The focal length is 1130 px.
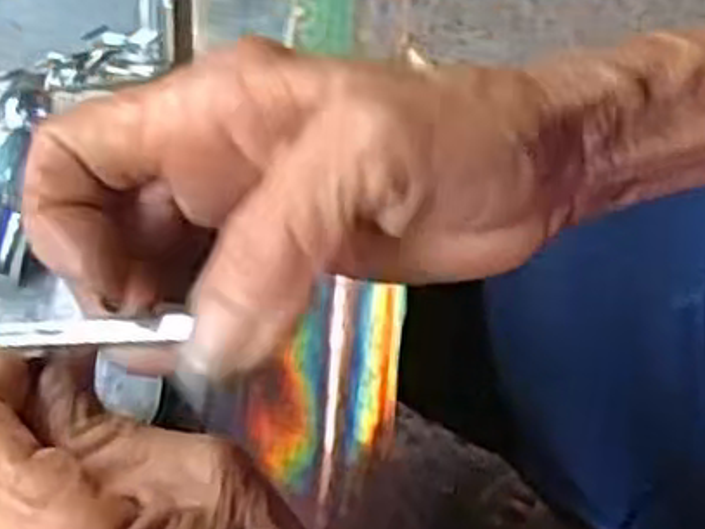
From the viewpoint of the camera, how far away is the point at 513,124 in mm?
227

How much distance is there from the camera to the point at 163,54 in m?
0.455

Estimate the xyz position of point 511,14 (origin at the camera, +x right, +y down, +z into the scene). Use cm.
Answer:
(16.5, -25.9, 115.2)

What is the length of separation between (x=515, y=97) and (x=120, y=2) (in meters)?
0.281

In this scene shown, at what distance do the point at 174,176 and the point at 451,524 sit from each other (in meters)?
0.733

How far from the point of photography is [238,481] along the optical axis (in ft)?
0.809

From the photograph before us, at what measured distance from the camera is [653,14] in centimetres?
115.5

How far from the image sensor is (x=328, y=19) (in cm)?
47.0

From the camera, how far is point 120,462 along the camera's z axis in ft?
0.821

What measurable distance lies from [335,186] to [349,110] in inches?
0.58

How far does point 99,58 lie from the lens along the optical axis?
0.458m

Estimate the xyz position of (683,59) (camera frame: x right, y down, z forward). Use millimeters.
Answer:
(78, -48, 261)

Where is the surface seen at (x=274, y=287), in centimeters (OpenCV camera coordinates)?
(-1.5, 0.4, 21.8)

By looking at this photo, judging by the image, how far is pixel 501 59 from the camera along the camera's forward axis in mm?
1146

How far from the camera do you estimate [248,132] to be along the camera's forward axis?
0.229 m

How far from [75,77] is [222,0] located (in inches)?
2.71
